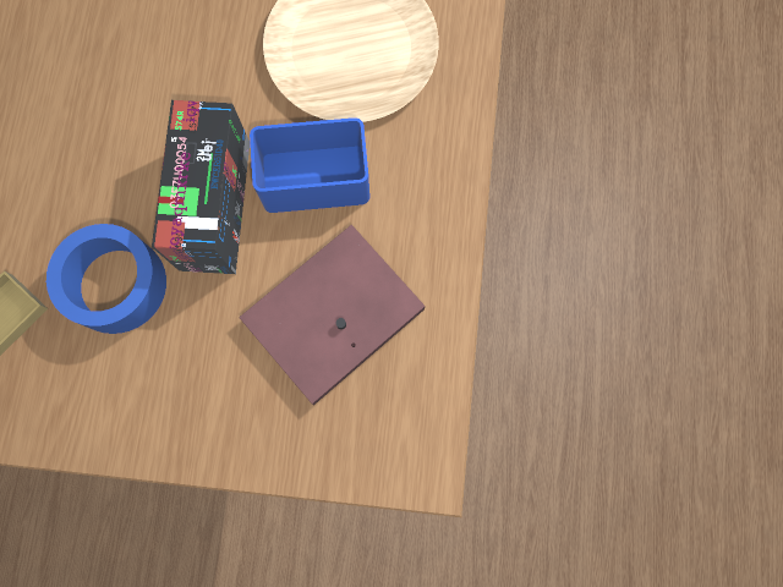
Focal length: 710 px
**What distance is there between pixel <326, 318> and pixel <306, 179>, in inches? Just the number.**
6.4

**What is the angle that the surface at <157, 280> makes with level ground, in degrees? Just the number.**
89

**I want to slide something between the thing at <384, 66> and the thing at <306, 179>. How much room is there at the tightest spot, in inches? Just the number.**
0.8

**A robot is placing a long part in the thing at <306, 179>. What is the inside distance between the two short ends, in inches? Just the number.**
4.3

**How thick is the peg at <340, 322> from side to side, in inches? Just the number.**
0.4

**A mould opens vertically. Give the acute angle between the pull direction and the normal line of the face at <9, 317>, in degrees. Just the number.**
0

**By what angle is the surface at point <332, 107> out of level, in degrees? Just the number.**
19

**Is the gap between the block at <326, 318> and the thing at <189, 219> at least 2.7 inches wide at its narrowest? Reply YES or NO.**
NO

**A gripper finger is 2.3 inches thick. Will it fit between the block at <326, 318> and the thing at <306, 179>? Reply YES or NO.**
NO

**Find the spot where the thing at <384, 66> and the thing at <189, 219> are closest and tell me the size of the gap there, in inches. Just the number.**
2.5

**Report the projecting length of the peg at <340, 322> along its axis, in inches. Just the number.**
0.5

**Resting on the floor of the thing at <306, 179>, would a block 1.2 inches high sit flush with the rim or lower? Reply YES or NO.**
YES

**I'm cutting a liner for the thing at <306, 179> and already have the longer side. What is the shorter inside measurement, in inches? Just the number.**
2.5

